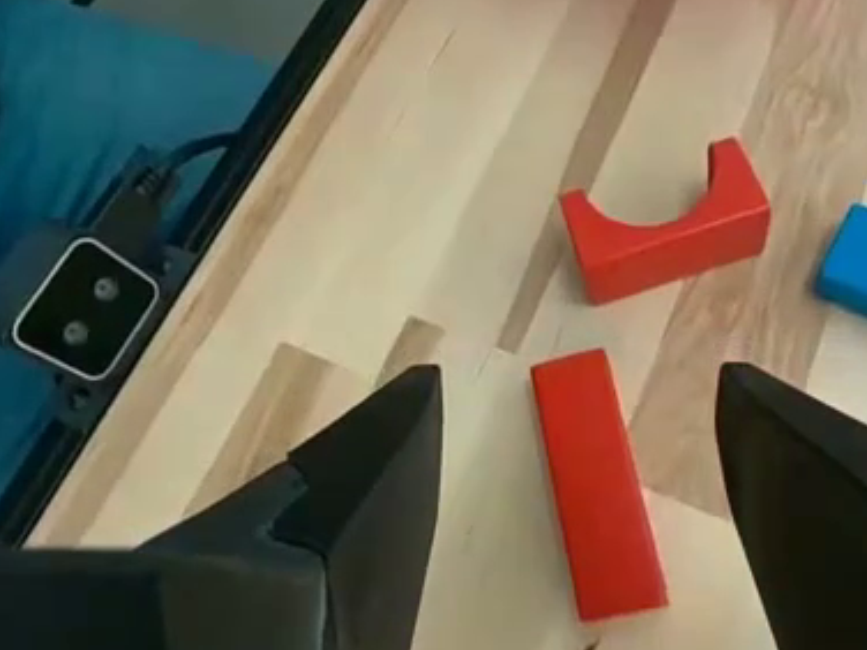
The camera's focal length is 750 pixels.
<question>Find the left/right offset of the red bar located at column 598, row 480 relative to the tips of the gripper.</question>
<answer>Approximately 1.6cm to the right.</answer>
<question>Along the approach axis, how far is the red bar located at column 598, row 480 ahead of the jaws?</question>
<answer>8.4cm in the pointing direction.</answer>
<question>Gripper aimed at the red arch block located at column 662, row 236, within 1.7cm? (Y/N)</question>
<answer>N.</answer>
<question>I'm the arm. In my wrist camera, how far is the red bar located at column 598, row 480 above or below where I'm pointing?</question>
<answer>That's 7.6cm down, gripper frame.</answer>
<question>In this picture, how far from the camera is the red arch block located at column 662, row 236?</question>
<answer>It's 22.9cm away.</answer>
